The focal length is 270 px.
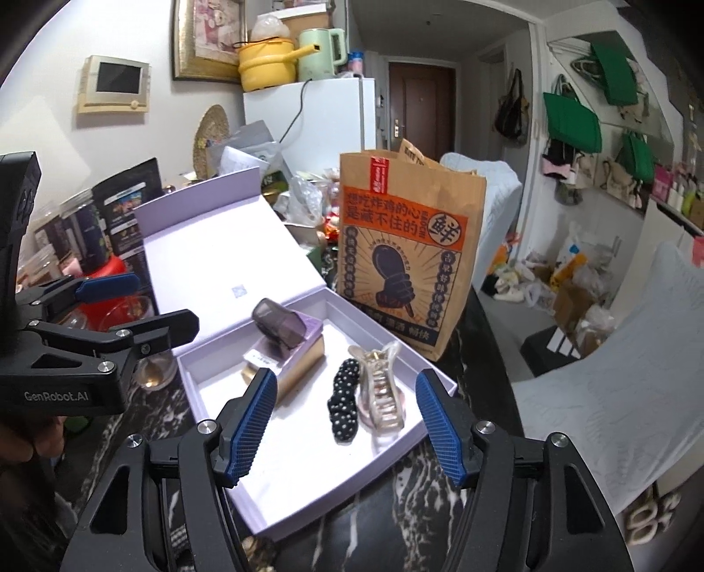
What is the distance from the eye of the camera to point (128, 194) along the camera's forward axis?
315mm

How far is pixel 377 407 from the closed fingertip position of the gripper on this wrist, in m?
0.104

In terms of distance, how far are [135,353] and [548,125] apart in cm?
197.6

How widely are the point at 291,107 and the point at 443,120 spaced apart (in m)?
3.156

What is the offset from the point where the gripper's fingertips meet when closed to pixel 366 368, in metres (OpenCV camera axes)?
(0.017, 0.025, 0.110)

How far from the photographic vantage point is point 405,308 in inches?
12.42

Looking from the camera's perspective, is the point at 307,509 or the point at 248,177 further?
the point at 248,177

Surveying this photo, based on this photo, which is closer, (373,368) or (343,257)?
(373,368)

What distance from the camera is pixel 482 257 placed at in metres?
0.531

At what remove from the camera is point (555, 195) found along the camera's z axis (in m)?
1.379

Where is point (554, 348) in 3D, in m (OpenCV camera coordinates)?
(1.039, 0.239, 1.051)

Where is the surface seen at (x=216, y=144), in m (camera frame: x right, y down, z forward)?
(-0.327, -0.392, 0.543)

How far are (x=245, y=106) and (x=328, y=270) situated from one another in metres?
0.847

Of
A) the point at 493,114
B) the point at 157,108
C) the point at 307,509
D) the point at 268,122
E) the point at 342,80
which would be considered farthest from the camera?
the point at 493,114

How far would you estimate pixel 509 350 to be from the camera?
125.6 cm

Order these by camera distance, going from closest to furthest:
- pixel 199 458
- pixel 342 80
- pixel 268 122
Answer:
pixel 199 458, pixel 342 80, pixel 268 122

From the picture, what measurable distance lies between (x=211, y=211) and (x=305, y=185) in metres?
0.191

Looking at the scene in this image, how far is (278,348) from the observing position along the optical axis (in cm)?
28.4

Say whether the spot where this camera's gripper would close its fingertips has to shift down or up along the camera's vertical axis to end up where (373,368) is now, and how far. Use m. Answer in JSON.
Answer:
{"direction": "down", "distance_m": 0.025}

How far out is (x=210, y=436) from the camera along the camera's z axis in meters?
0.072

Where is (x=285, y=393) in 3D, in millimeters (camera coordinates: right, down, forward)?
(-70, 105, 291)

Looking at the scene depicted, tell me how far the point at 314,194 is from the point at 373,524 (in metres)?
0.524

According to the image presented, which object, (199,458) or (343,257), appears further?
(343,257)

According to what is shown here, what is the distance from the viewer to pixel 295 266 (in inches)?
14.86

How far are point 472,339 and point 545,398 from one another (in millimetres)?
410

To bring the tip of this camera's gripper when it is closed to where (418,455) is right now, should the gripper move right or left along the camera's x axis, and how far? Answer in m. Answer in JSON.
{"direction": "right", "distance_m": 0.071}

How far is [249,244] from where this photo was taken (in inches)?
14.87
